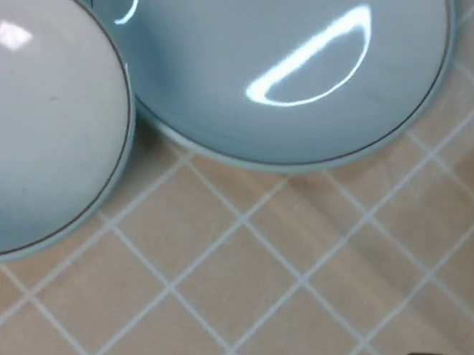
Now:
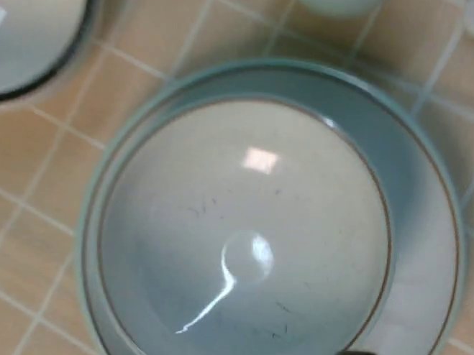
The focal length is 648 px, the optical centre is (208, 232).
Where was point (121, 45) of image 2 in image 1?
out of view
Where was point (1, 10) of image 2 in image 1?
out of view
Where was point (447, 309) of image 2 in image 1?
[422, 98]
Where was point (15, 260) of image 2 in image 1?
out of view
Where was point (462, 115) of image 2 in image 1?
out of view
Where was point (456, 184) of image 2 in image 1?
[453, 9]
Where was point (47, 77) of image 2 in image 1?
out of view
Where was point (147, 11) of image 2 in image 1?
out of view
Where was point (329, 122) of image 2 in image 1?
out of view
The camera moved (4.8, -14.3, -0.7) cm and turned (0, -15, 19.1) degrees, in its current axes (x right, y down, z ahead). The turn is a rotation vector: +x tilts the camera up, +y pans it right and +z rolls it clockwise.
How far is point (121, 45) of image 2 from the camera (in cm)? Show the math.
Same point in image 1: out of view, so can't triangulate
Depth by eye ≈ 34.8 cm
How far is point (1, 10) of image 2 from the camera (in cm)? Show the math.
Same point in image 1: out of view, so can't triangulate
Depth by eye ≈ 33.8 cm
